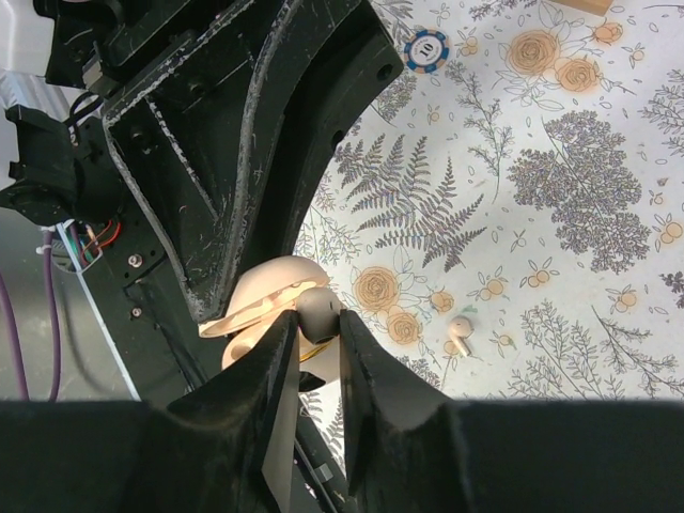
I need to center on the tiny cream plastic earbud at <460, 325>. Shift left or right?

right

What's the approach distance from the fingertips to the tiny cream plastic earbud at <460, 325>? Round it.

about 12 centimetres

